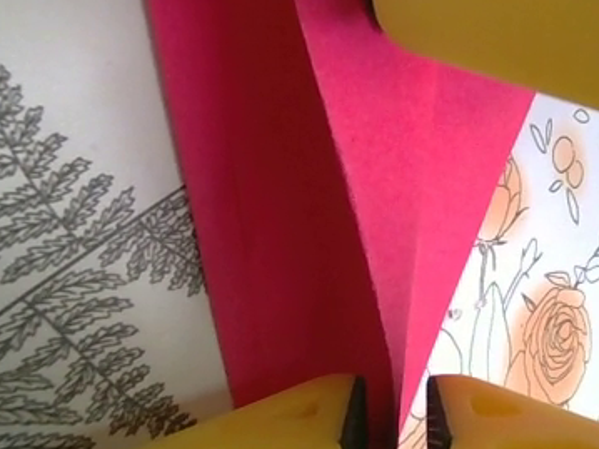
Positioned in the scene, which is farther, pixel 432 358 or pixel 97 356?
pixel 432 358

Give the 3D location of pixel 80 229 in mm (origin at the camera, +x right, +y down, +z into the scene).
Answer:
(-25, 0, 80)

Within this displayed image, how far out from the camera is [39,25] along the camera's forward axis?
0.249 ft

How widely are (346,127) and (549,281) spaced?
72 mm

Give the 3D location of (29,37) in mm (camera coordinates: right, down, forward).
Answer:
(-30, -21, 75)

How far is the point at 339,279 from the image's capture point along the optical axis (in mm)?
93

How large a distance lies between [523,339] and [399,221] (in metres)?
0.054

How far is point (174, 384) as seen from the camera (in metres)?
0.088

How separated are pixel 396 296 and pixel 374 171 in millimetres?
19

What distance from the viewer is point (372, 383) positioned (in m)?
0.094

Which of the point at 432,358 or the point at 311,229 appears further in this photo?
the point at 432,358

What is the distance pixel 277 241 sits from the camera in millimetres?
92

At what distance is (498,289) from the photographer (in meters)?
0.126

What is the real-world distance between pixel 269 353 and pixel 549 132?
8.1 centimetres

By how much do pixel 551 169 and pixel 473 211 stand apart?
3.0 centimetres

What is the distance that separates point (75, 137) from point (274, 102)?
25mm

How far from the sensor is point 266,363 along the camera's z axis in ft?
0.304

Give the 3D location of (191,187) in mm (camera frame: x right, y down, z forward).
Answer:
(-14, -5, 86)

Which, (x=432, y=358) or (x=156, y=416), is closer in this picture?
(x=156, y=416)

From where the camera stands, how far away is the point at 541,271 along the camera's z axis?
13.4cm

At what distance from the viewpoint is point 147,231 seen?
85mm
